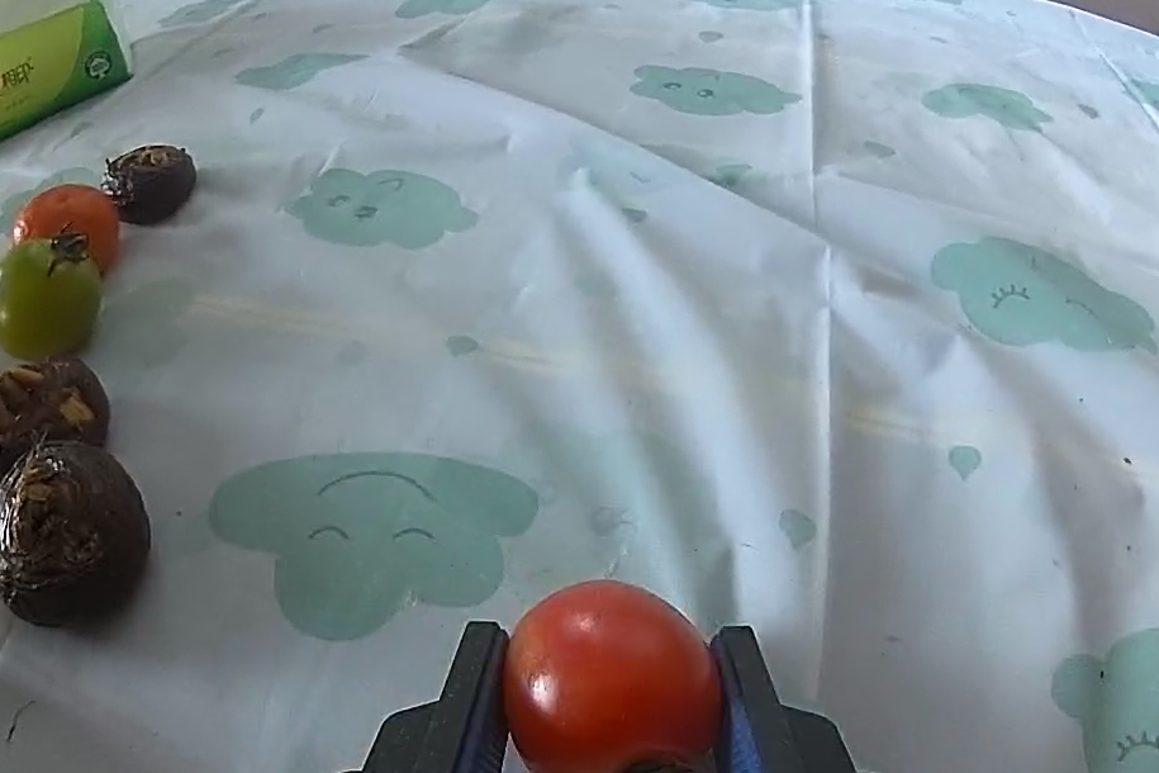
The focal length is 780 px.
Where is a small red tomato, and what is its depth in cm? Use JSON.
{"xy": [612, 692], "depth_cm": 9.9}
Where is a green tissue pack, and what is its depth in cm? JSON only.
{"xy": [28, 46], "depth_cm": 28.6}
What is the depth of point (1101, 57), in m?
0.343
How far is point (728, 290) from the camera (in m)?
0.191
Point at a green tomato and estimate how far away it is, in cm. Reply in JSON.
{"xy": [42, 285], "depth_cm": 16.7}
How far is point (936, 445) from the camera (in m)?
0.159
